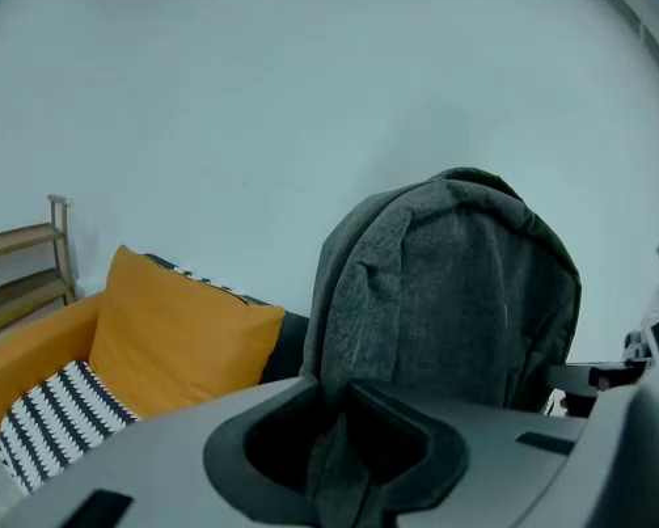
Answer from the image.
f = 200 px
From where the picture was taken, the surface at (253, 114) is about 39.2 cm away.
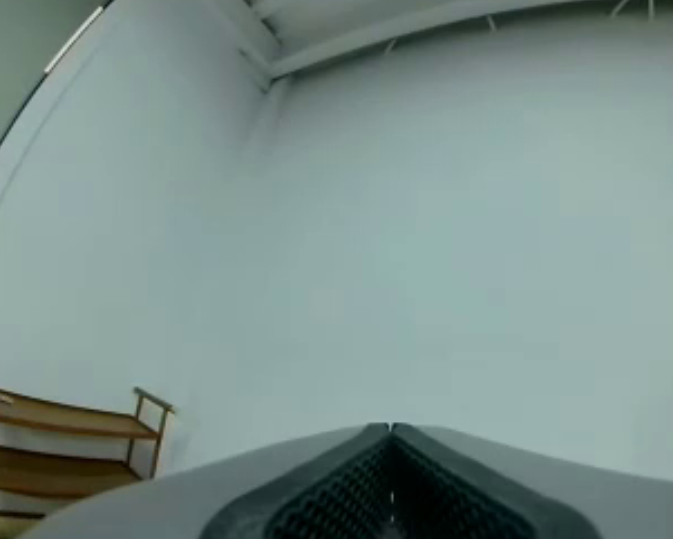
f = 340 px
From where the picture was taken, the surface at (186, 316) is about 168.8 cm away.
